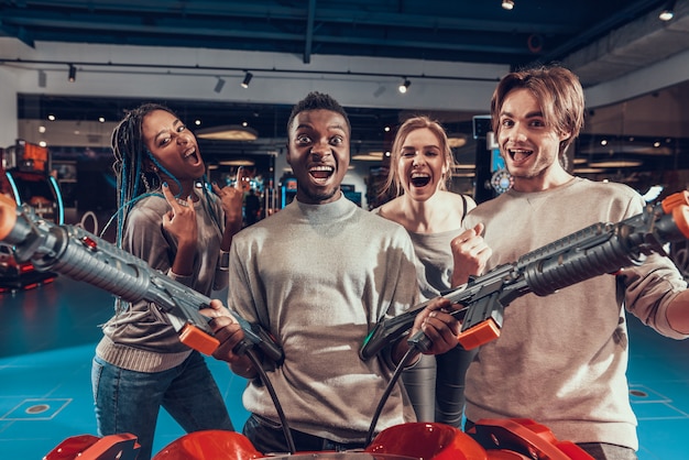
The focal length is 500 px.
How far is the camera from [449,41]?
8.12 meters

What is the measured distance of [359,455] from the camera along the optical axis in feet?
2.71

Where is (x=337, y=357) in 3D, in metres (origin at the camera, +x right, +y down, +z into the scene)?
(-0.02, 0.29, 1.16)

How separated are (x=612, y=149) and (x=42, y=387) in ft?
27.7

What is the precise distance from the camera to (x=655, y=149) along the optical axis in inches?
305

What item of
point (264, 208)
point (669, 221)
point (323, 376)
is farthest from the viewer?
point (264, 208)

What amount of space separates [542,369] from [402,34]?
7.76 m

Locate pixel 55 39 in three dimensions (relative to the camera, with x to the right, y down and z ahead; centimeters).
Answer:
(-479, -317, 832)

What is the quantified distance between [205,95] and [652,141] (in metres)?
7.32

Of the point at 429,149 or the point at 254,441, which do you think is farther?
the point at 429,149

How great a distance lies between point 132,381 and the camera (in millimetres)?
1483

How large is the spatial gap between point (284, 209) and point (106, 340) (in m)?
0.74

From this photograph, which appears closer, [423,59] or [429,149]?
[429,149]

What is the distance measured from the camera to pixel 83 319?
518 centimetres

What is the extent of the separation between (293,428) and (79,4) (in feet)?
24.7

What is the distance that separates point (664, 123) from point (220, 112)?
7.25 m

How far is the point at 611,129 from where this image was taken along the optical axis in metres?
8.30

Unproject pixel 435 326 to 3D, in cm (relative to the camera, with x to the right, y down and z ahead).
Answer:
(17, 18, 92)

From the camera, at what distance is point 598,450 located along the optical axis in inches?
42.2

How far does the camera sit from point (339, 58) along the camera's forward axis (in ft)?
28.9

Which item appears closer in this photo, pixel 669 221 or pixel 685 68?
pixel 669 221

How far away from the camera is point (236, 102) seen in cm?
883

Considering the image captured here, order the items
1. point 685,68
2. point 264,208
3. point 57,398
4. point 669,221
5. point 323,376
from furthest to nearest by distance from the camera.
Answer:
point 264,208 → point 685,68 → point 57,398 → point 323,376 → point 669,221
